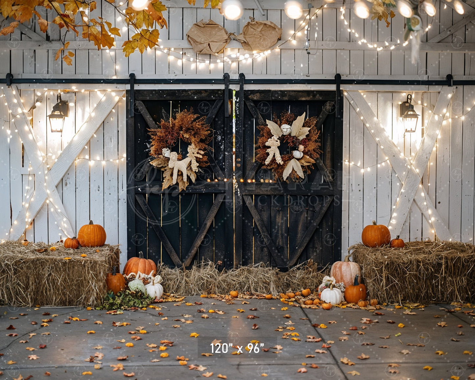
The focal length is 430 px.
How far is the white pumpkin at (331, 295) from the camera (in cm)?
511.3
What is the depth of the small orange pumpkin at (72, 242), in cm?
535.2
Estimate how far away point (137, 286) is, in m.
5.199
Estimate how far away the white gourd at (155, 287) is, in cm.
530.5
